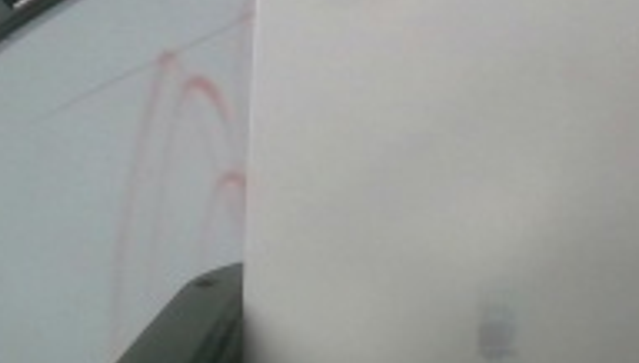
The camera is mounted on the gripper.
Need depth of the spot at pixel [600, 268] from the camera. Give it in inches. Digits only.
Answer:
3.3
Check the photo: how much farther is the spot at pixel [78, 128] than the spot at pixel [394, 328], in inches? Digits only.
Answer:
1.6
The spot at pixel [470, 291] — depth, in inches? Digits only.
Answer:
3.3
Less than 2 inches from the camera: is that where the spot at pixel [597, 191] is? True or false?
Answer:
false
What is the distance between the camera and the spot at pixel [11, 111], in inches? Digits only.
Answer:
5.0
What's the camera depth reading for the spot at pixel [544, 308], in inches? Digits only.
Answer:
3.3
